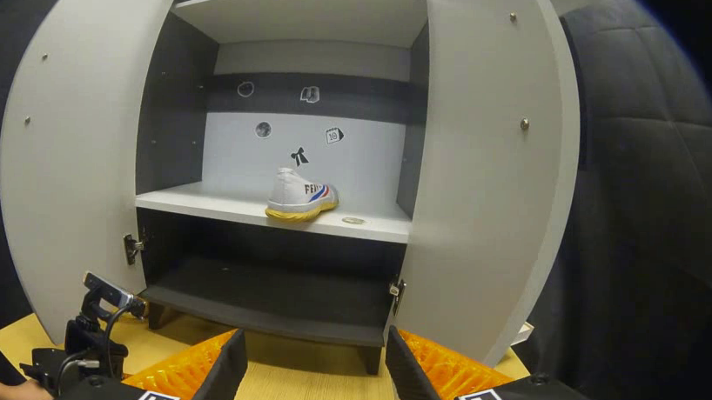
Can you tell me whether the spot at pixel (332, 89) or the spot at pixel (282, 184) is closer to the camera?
spot at pixel (282, 184)
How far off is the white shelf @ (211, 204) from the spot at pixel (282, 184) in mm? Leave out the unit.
156
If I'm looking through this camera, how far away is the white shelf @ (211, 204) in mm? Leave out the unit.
404
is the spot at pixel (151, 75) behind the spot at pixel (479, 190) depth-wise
yes
